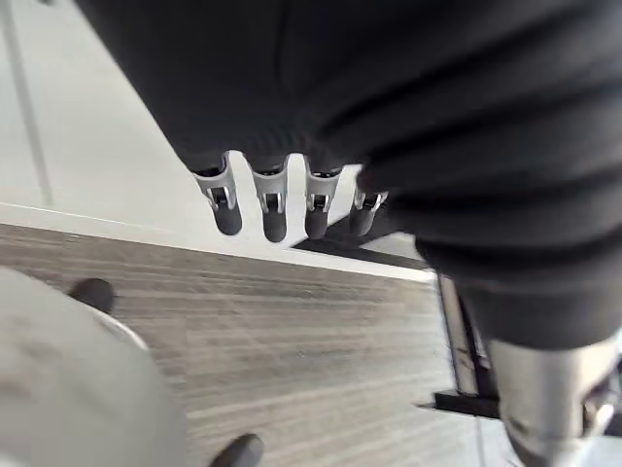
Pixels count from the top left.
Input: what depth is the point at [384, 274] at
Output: Maybe 1.021 metres.
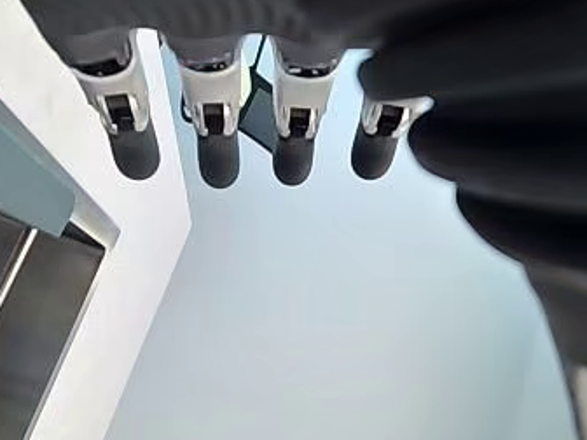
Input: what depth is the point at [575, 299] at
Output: Maybe 0.082 metres.
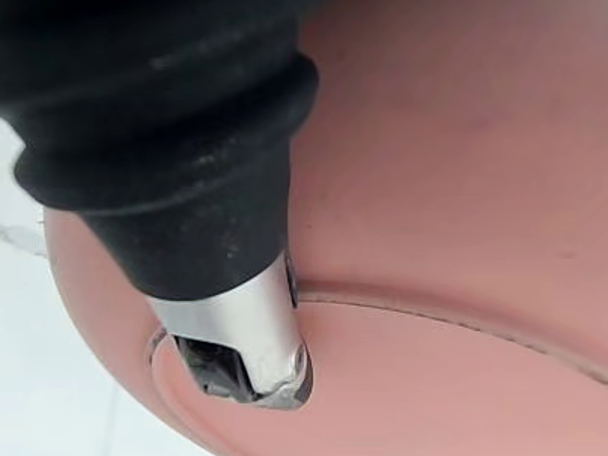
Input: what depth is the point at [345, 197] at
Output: Maybe 0.081 metres.
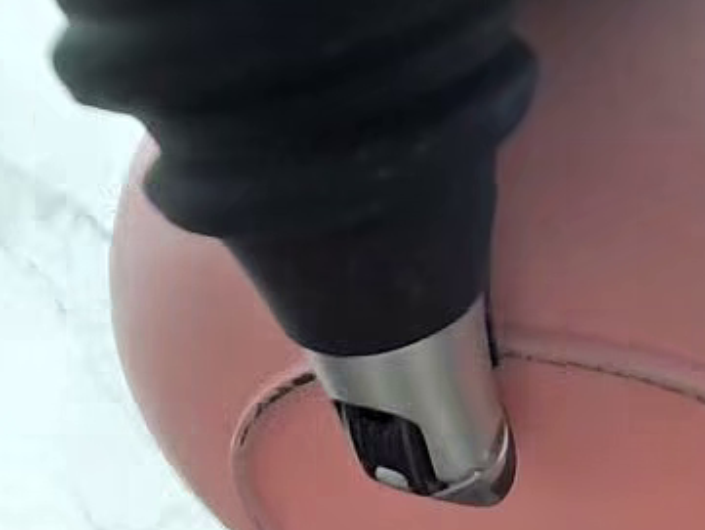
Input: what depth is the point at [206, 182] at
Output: Maybe 0.065 metres.
